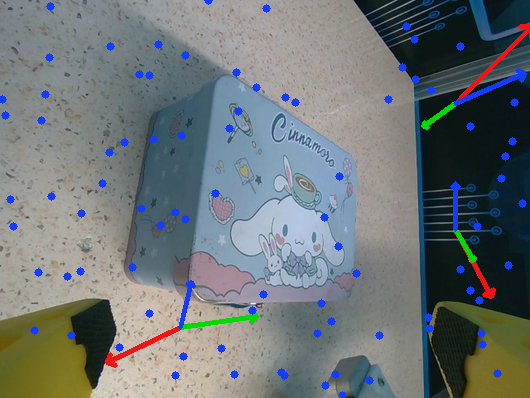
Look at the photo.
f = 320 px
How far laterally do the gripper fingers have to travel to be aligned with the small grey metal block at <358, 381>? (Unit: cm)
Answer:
right 6.6
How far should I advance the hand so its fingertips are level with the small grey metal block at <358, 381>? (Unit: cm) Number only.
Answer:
8.2
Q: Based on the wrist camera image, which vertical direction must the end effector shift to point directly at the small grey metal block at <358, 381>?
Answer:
down
